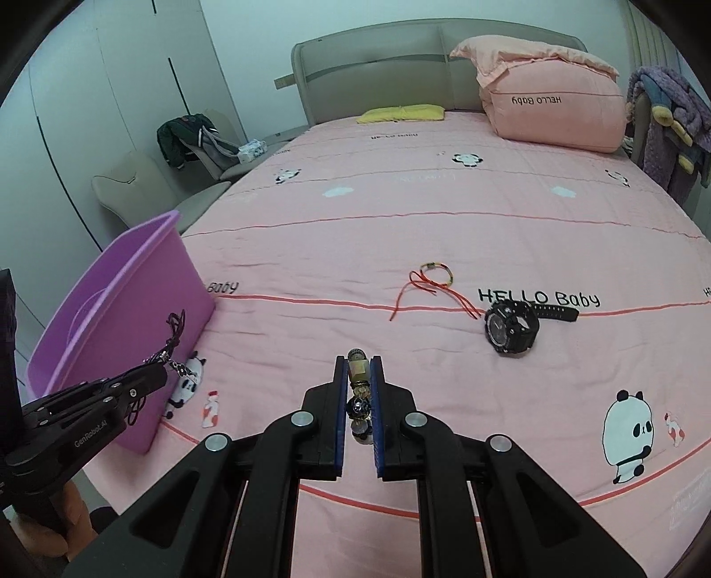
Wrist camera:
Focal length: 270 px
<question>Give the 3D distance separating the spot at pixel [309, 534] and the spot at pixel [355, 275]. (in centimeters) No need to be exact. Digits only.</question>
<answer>35</answer>
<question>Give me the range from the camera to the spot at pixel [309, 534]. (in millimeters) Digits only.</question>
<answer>181</answer>
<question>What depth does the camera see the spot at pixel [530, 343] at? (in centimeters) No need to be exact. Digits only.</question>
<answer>26</answer>
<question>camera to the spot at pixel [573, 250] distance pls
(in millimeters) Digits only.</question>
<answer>359</answer>
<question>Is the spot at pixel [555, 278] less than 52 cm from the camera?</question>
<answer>yes</answer>
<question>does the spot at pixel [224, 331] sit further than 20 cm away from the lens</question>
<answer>yes</answer>
